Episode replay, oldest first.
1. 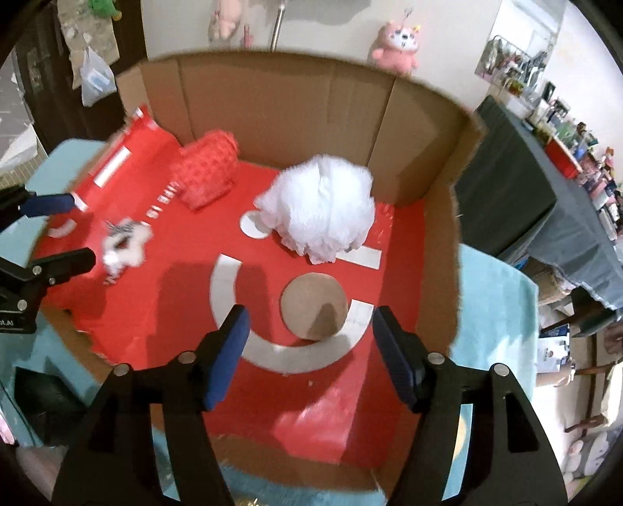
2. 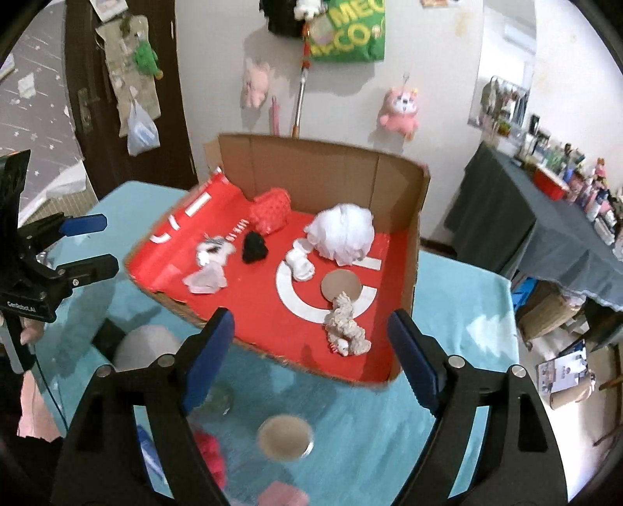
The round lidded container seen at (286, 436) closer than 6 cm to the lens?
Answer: Nope.
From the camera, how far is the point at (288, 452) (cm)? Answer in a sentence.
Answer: The point at (288, 452) sits about 12.1 cm away.
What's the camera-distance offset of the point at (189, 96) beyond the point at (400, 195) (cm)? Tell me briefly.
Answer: Roughly 92.5 cm.
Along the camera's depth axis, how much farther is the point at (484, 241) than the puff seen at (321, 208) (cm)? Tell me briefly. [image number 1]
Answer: Approximately 41.3 cm.
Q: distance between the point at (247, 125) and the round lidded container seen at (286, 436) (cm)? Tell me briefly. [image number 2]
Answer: ~151.3 cm
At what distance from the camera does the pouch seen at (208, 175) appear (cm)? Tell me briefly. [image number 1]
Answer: Roughly 20.1 cm.
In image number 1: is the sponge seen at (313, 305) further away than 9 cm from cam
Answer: Yep.
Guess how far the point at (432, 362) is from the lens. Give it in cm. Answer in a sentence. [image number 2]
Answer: It's 6.9 cm away.
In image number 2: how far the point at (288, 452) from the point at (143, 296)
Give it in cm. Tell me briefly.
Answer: approx 29.9 cm
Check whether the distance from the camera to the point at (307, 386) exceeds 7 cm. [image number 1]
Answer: Yep.
